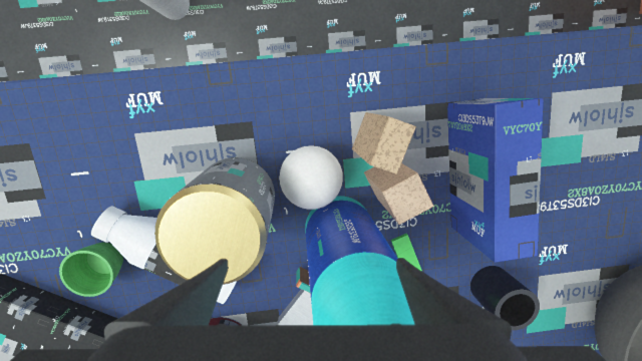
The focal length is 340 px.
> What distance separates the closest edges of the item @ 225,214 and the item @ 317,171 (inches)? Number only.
0.4
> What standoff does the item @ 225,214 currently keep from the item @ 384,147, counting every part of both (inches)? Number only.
3.3
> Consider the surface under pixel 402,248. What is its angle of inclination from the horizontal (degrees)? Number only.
1
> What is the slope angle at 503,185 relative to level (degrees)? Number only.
0
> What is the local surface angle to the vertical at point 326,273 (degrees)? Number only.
0
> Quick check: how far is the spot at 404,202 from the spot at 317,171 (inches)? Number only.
2.9
